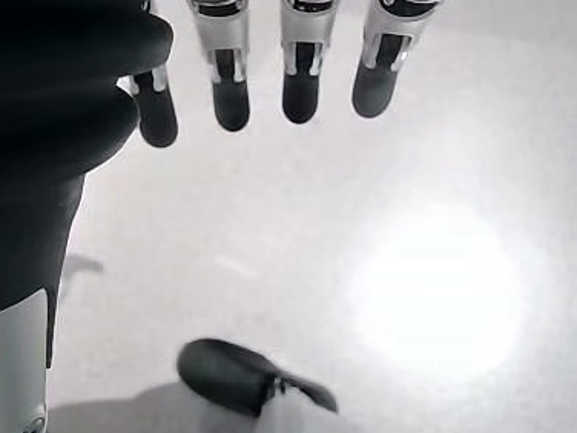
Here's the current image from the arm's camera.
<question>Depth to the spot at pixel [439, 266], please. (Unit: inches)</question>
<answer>22.0 in</answer>
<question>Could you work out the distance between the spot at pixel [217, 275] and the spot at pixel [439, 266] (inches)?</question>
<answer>10.1 in</answer>
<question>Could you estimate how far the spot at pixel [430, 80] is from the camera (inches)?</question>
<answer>22.9 in</answer>
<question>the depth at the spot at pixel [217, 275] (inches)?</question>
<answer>22.1 in</answer>
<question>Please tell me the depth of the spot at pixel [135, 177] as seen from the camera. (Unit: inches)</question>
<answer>22.6 in</answer>
